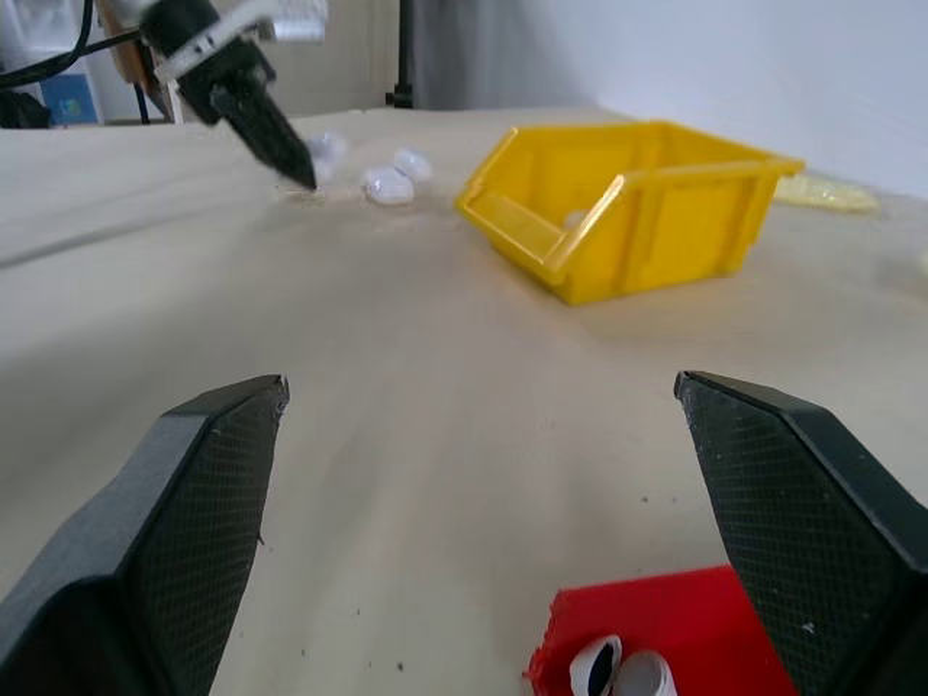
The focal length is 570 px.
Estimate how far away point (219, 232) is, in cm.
42.5
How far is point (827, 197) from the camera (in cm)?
55.3
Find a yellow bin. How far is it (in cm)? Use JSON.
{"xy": [611, 210], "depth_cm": 31.2}
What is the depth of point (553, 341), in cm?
32.7
